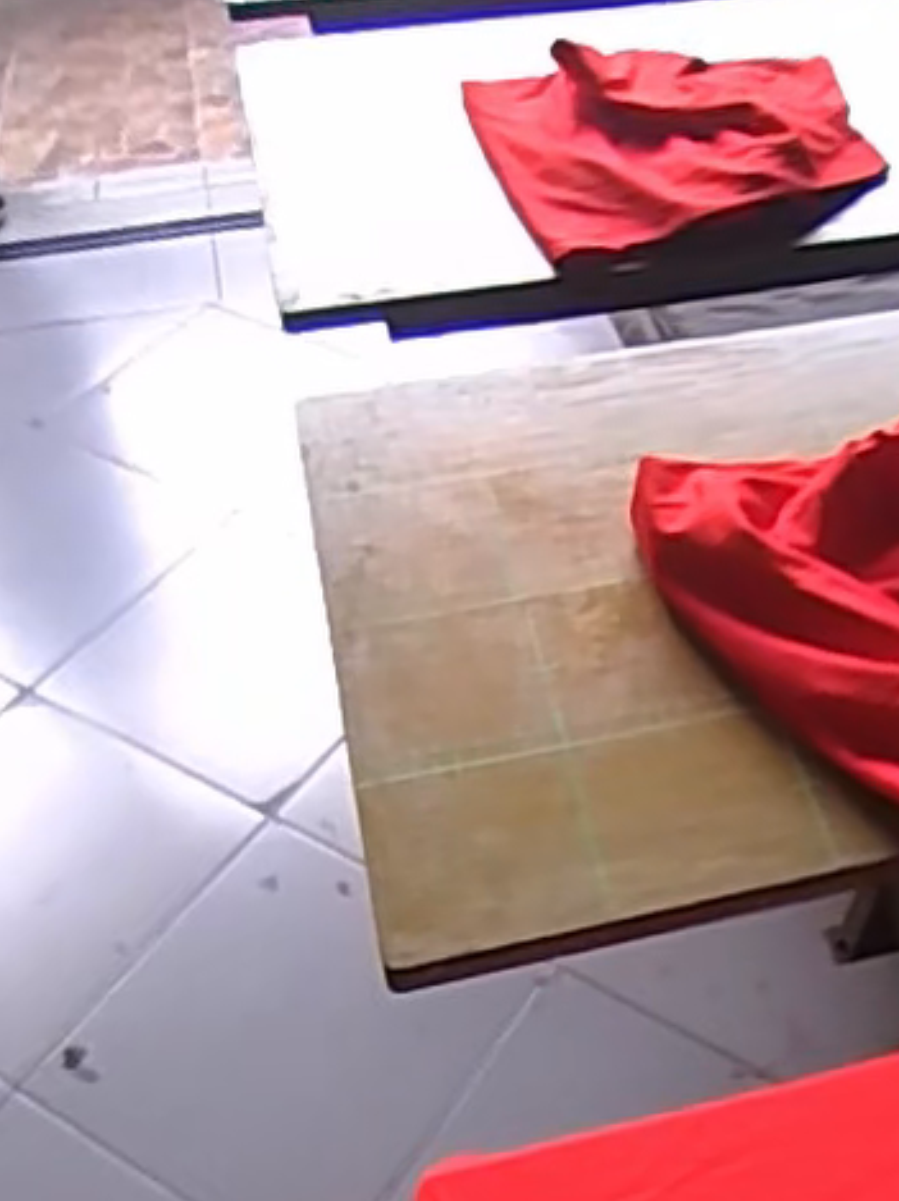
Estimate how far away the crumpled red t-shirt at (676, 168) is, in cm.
111.2
